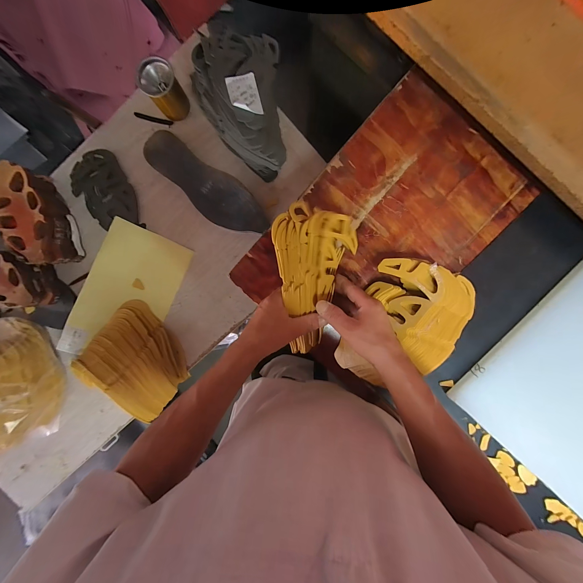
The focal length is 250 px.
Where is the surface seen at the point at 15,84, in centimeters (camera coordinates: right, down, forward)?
(-95.8, -71.9, 87.6)

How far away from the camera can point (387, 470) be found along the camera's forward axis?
0.870 ft

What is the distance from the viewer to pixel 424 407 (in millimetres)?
322

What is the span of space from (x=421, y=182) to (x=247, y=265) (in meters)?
0.36

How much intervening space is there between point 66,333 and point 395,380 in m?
0.73

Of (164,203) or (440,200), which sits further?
(164,203)

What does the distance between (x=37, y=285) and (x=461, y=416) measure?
939 millimetres

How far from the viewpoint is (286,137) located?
60.2 cm

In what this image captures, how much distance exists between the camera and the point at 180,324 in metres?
0.64

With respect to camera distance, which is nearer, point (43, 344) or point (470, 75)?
point (470, 75)

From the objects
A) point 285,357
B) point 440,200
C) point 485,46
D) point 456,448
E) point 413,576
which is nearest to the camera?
point 413,576

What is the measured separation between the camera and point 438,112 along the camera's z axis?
452 mm

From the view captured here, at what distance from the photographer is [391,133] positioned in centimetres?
45.5

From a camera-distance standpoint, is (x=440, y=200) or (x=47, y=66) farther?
(x=47, y=66)

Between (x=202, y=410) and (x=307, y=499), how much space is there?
174mm

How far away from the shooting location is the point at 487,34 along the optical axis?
0.33 m

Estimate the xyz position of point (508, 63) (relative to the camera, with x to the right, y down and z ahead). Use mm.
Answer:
(293, -308, 341)

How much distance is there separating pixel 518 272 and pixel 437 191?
21.2cm

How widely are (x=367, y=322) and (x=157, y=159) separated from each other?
59.8cm

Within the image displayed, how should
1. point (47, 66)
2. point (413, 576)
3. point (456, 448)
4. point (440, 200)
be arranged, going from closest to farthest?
point (413, 576) → point (456, 448) → point (440, 200) → point (47, 66)

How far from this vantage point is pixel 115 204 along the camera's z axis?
24.00 inches

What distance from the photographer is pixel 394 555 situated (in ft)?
0.61

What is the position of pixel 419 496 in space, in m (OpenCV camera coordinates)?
(0.127, 0.203, 0.249)
